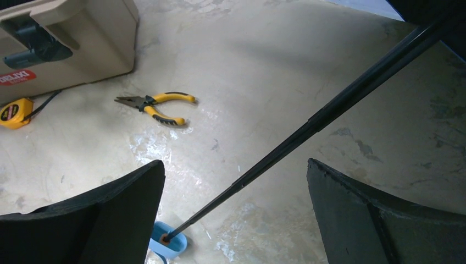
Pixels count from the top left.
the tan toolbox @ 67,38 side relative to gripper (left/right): Left.
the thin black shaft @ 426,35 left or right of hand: Right.
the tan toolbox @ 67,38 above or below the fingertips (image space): Above.
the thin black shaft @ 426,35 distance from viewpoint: 9.8 centimeters.
